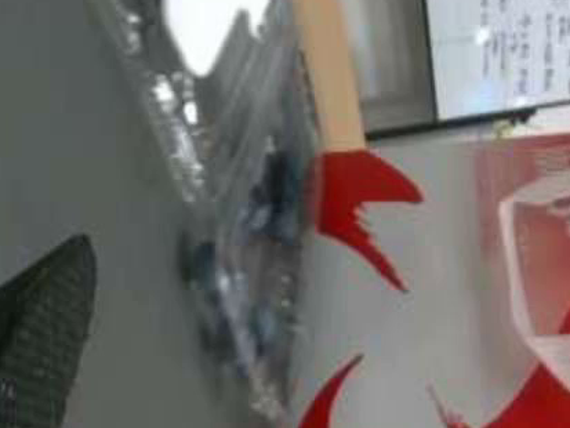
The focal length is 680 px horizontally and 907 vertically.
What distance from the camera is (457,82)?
10.376 ft

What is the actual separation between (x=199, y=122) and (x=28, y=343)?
18.5 cm

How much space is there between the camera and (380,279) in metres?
0.477

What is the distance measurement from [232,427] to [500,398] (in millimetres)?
167

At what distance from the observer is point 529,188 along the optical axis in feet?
1.384

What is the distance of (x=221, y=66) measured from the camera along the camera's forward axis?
0.304 meters

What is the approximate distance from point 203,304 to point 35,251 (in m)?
0.123

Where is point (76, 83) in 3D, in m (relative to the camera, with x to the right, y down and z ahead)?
(-0.070, -0.033, 0.231)

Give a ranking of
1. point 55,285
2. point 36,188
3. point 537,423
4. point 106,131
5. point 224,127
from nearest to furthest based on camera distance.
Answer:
point 55,285 < point 36,188 < point 106,131 < point 224,127 < point 537,423

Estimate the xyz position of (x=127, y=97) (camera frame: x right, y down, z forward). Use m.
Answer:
(-0.061, -0.034, 0.265)

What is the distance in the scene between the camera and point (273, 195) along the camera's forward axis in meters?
0.399

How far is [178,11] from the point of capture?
0.915 ft

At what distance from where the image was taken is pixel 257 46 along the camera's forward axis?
1.149 feet

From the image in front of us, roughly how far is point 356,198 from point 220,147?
0.808ft

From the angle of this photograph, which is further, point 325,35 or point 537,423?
point 325,35

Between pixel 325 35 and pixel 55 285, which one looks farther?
pixel 325 35

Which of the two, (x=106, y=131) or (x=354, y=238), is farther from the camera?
(x=354, y=238)

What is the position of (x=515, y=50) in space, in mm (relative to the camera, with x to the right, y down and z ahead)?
(1042, -552, 2987)

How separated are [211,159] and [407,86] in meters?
3.341

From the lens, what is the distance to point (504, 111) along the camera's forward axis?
10.445 feet

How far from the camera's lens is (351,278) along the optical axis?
486mm

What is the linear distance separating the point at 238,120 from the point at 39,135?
0.410 feet

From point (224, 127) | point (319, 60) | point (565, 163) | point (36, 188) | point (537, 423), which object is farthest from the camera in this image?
point (319, 60)
